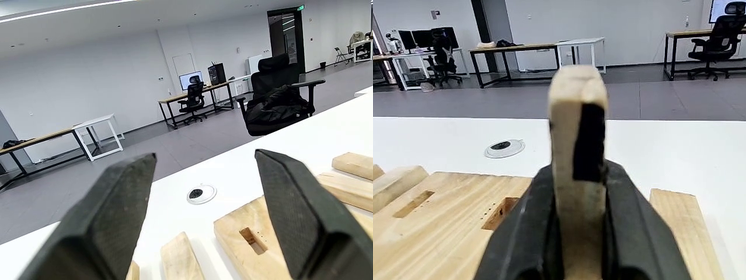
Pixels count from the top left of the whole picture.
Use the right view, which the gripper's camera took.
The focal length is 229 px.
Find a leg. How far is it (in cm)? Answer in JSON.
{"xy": [570, 102], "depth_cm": 5.5}
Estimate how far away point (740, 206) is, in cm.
19.0
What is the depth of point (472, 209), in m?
0.155
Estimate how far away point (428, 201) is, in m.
0.167
